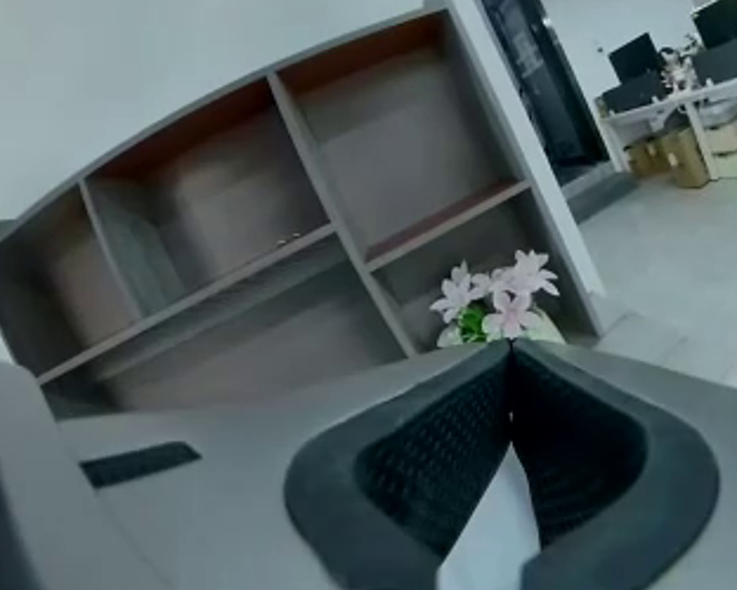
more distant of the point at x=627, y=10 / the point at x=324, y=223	the point at x=627, y=10
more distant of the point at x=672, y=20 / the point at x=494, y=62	the point at x=672, y=20
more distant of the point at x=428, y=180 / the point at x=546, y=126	the point at x=546, y=126
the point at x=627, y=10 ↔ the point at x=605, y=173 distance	196 centimetres
